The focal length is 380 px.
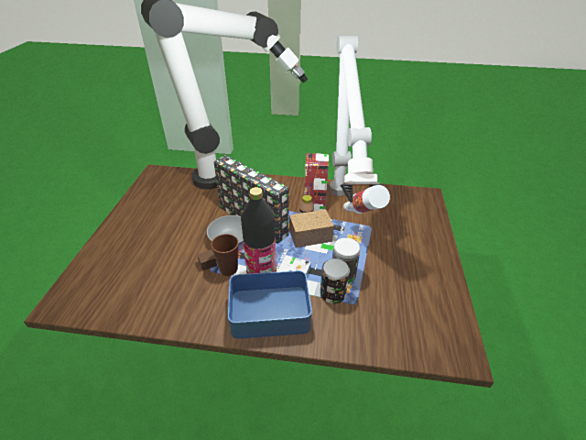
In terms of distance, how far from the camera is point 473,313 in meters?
1.037

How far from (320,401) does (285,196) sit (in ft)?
3.262

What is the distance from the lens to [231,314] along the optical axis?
996mm

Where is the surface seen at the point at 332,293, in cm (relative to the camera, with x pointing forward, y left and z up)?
(102.6, -10.8, -19.9)

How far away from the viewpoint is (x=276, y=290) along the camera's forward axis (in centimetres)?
109.0

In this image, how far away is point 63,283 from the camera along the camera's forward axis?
1.107 metres

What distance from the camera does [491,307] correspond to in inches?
79.51

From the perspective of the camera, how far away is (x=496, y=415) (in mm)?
1599

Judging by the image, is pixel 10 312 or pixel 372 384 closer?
pixel 372 384

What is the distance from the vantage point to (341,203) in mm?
1406

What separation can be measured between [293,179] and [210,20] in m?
0.625

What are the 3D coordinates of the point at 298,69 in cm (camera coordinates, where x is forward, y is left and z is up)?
(140.9, -1.9, 55.8)

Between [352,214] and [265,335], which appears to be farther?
[352,214]

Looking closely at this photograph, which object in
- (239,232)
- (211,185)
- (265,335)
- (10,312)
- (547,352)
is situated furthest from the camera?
(10,312)

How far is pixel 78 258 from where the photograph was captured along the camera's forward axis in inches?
46.66

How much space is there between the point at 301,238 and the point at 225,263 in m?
0.257

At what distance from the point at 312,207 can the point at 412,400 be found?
3.308 ft
